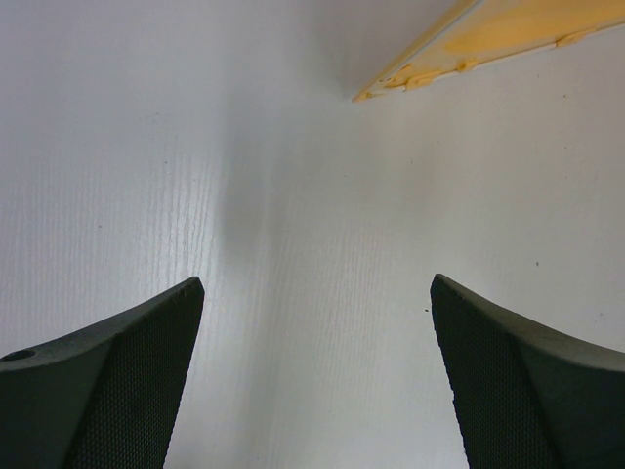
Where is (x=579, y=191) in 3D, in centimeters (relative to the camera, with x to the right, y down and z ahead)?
(22.0, -3.8, 31.9)

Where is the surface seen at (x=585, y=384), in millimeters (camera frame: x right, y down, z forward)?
(43, 24, 62)

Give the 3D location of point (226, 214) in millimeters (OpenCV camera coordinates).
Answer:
(-65, -15, 272)

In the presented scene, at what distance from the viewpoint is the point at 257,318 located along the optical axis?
0.935ft

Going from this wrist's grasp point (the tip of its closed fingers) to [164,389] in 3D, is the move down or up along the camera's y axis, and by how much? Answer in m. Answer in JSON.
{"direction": "down", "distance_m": 0.027}

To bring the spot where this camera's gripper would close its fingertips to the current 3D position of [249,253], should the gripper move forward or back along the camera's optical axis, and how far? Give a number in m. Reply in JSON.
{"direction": "forward", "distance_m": 0.129}

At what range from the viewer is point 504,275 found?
0.316 metres

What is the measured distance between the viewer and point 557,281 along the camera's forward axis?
0.326 m

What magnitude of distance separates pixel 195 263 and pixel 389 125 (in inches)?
6.83

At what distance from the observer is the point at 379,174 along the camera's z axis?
288 millimetres

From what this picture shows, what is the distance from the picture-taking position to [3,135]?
0.242 m

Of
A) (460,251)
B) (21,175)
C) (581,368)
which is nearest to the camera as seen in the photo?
(581,368)

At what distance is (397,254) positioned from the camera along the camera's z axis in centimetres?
29.8

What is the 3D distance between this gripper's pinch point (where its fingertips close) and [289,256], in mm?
136

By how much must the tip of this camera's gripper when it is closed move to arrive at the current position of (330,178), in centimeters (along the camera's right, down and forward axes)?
(1.1, -6.1, 13.2)

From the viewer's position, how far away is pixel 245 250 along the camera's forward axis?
0.277 m

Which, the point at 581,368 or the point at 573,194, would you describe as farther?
the point at 573,194

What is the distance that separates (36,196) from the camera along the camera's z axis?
249mm

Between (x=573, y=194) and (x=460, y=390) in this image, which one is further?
(x=573, y=194)

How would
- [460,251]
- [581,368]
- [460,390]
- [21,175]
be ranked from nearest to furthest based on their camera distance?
1. [581,368]
2. [460,390]
3. [21,175]
4. [460,251]

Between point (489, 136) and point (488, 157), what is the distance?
1.7 cm

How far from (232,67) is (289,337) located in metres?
0.198

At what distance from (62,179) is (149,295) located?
0.315 feet

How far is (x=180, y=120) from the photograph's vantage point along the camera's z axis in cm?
25.9

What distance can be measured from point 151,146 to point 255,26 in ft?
0.354

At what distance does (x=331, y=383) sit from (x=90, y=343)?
0.801ft

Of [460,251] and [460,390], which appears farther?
[460,251]
